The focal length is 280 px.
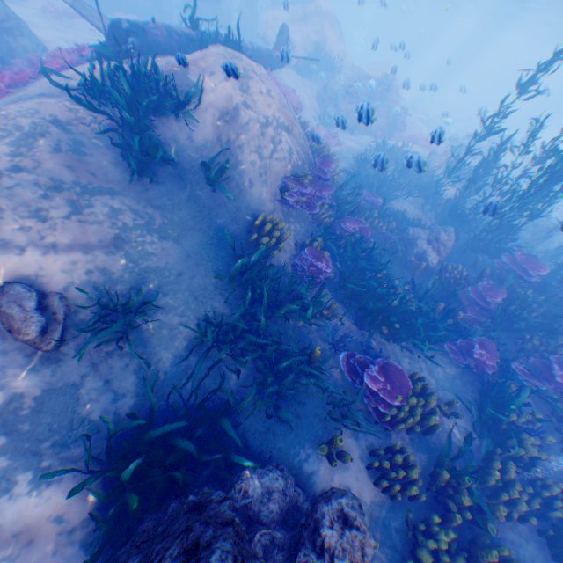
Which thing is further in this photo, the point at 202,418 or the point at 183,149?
the point at 183,149

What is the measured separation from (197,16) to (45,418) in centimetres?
3217

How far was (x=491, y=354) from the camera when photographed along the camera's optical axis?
7.61 m

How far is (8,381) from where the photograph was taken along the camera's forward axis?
4.36 meters

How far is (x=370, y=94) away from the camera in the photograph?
22953 millimetres

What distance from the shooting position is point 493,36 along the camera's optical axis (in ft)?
195

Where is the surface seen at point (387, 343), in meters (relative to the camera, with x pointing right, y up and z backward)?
(2.90, -1.70, -7.70)

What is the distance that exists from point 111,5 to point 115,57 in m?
23.2

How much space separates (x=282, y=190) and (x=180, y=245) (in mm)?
3466

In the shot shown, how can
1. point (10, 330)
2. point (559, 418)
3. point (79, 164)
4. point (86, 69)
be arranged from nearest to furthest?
point (10, 330), point (79, 164), point (559, 418), point (86, 69)

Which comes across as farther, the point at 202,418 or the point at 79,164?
the point at 79,164

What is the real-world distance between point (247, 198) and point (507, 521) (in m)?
9.16

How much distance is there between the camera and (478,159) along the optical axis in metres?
28.1

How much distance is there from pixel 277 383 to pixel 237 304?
2013mm

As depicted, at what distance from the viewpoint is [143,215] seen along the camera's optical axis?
636 cm

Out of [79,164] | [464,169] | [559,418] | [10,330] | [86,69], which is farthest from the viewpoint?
[464,169]

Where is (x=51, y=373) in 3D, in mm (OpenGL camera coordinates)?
(-3808, -1522, -4660)

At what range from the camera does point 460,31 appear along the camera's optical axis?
73.7 meters

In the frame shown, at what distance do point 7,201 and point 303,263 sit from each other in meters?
6.28

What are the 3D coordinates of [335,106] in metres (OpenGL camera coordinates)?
(3.97, 12.88, -20.66)

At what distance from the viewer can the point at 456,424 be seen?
261 inches

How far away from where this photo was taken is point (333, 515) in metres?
3.70

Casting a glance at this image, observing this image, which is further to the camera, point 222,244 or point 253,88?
point 253,88
